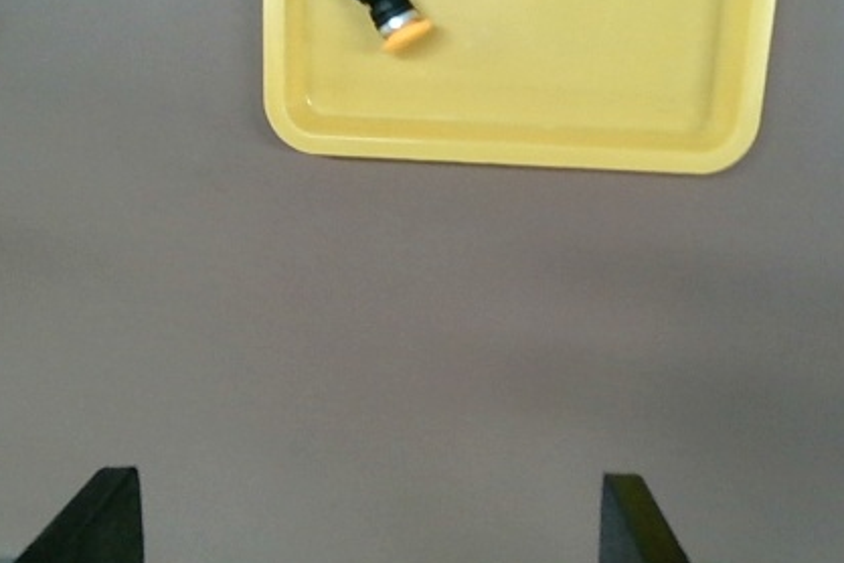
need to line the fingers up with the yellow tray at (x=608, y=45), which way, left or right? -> For the yellow tray at (x=608, y=45), it's right.
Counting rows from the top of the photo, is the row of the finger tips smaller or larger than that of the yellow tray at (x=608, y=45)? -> The row number is larger for the finger tips.
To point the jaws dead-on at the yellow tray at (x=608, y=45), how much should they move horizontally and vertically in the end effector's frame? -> Move 5.4 inches to the right and 4.9 inches up.
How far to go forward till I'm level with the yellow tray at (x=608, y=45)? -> Something like 15.3 inches.
